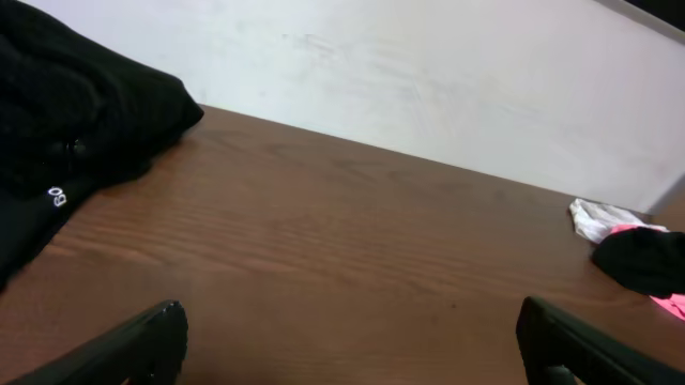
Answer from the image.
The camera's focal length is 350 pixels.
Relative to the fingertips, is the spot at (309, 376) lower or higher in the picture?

Lower

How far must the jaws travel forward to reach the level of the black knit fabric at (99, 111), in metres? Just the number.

0.206

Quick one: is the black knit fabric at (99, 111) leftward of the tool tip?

Yes

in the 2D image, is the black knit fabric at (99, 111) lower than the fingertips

No

